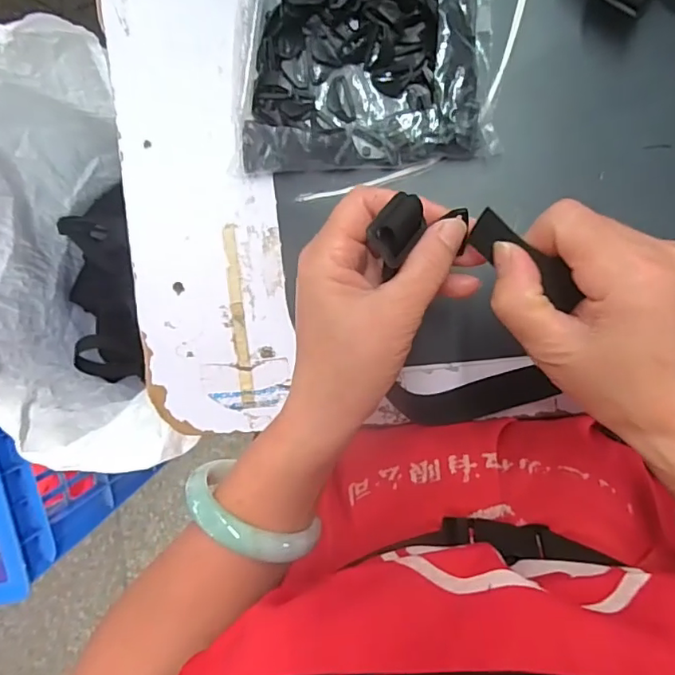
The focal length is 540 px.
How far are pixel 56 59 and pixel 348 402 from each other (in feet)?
1.27

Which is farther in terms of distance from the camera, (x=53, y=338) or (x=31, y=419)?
(x=53, y=338)

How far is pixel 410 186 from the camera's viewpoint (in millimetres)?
368

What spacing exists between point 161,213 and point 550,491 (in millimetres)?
323

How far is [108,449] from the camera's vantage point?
513 mm

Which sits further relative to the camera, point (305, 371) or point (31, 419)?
point (31, 419)

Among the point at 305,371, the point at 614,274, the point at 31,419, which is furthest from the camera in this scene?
the point at 31,419

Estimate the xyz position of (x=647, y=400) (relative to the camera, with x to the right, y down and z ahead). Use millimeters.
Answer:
(128, 26, 216)

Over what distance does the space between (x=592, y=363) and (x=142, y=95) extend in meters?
0.35

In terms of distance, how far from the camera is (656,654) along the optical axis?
0.17m

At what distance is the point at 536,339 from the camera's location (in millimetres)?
231

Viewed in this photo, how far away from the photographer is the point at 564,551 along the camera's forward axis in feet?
0.94

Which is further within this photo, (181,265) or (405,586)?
(181,265)

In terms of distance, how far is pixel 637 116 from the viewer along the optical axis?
1.130 ft

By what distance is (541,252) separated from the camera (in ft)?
0.75

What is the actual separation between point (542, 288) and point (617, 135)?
0.632 feet

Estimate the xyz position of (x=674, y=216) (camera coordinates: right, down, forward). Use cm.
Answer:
(22.9, -8.2, 34.9)

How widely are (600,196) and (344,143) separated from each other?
17.9 cm

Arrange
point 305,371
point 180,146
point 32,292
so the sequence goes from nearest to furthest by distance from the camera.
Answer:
point 305,371 → point 180,146 → point 32,292

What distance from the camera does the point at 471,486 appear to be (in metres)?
0.31

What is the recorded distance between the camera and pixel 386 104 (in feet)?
1.19

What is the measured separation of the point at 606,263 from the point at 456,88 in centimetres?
19.1

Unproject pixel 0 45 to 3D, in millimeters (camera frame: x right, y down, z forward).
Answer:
(-240, -209, 394)
